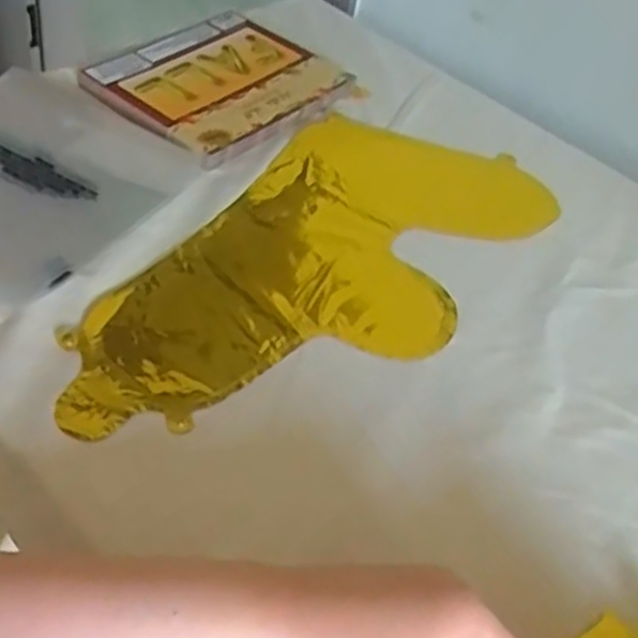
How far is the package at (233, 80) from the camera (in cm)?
75.4
